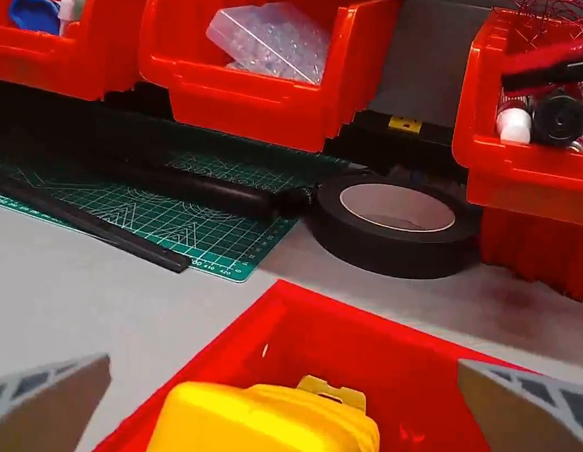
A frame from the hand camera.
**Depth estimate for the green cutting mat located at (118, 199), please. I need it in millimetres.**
approximately 380 millimetres

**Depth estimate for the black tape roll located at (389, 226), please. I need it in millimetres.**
approximately 338 millimetres

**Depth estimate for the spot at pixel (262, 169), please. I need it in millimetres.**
approximately 467 millimetres

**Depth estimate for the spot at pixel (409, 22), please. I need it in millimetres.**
approximately 360 millimetres

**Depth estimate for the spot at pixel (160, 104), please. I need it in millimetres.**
approximately 548 millimetres

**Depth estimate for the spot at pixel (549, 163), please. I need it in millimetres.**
approximately 216 millimetres

